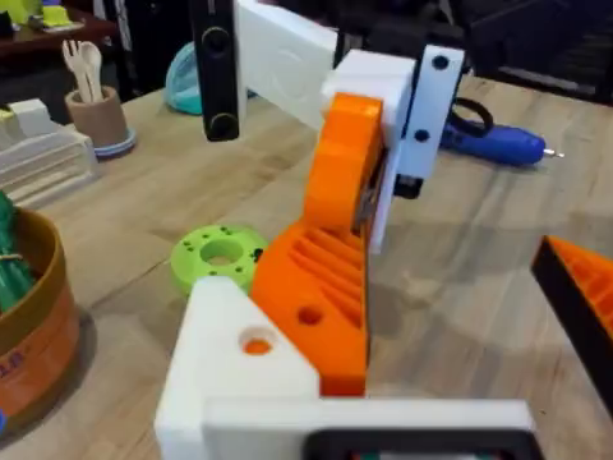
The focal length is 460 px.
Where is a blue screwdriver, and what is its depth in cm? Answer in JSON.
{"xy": [511, 146], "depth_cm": 58.9}
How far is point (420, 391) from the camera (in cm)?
33.4
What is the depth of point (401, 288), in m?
0.42
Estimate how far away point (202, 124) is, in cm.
66.2
